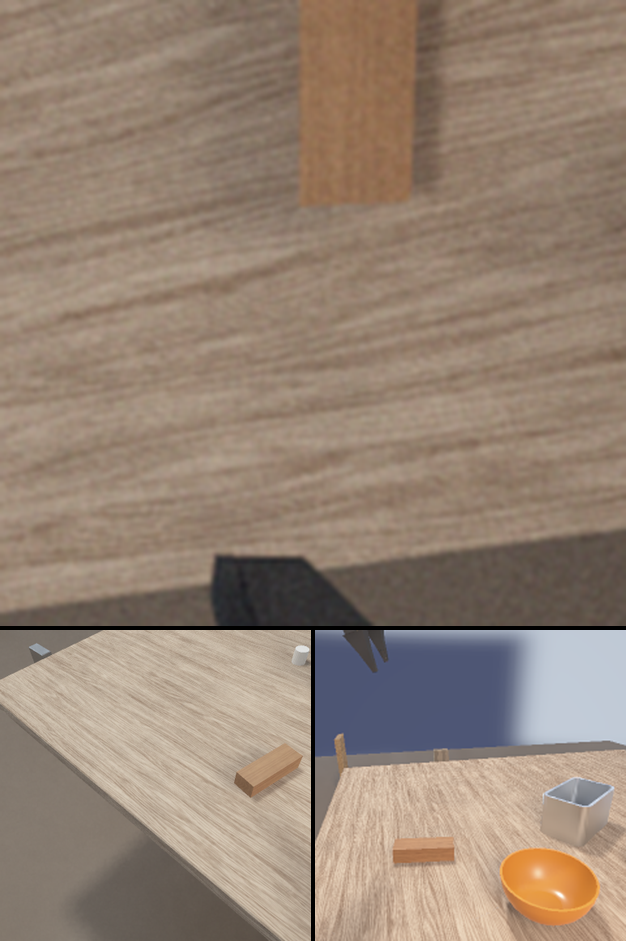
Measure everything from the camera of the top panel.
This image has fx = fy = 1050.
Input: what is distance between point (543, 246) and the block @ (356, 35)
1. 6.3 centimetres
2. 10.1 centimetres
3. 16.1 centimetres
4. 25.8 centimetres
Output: 2
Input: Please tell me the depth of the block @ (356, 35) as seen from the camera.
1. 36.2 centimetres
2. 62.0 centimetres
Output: 1
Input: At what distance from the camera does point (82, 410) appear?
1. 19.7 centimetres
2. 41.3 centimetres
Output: 2
